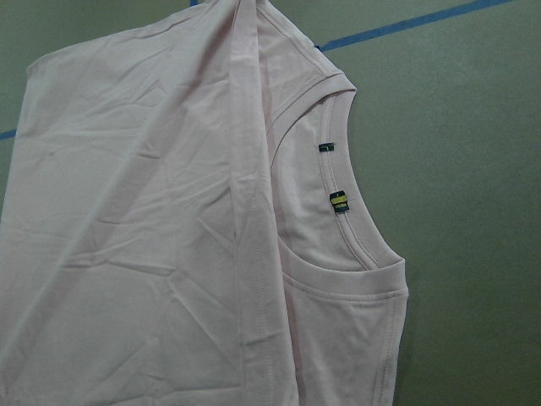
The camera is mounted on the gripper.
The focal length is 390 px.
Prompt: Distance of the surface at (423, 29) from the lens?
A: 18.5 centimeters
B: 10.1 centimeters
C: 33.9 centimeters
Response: C

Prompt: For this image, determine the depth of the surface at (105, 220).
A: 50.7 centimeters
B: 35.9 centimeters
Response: B

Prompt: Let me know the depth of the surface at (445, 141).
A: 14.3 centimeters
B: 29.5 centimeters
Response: B

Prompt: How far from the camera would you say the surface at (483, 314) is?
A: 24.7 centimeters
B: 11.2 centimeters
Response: A

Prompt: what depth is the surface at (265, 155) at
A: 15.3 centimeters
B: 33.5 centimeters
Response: B

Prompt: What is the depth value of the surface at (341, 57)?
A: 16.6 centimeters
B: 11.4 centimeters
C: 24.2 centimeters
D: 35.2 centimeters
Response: D

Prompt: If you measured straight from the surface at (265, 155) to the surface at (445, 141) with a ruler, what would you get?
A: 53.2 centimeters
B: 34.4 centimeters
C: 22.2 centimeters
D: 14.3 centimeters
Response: D

